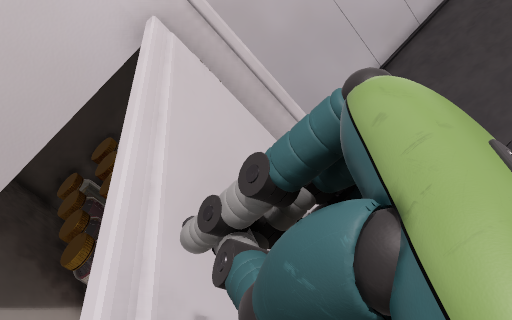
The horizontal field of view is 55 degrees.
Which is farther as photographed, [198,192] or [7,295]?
[7,295]

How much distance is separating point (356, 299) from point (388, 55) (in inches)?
50.55

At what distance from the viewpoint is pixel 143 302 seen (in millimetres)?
212

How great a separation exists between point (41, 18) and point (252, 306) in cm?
43.9

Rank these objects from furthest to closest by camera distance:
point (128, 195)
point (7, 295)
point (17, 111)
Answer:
point (7, 295) → point (17, 111) → point (128, 195)

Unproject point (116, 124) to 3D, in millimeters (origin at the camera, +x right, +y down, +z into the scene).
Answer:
(-307, -78, 1083)

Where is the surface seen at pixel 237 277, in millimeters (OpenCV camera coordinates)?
(-6, 35, 148)

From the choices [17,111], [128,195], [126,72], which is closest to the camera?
[128,195]

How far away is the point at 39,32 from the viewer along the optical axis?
478 millimetres

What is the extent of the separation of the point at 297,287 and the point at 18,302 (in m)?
0.708

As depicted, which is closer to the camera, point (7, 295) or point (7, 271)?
point (7, 295)

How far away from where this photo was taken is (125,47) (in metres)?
0.513

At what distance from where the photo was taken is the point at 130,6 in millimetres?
501

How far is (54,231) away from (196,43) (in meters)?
0.627

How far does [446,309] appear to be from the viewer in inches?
3.07

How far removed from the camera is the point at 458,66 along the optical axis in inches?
43.72

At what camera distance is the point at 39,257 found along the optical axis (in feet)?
2.800

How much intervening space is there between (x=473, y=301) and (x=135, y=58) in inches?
41.18

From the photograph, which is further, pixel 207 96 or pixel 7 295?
pixel 7 295

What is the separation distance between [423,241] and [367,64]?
125.5 centimetres

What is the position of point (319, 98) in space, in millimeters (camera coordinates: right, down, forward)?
(164, -158, 1266)

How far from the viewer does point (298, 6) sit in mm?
1162

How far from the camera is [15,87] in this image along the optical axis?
48.7cm
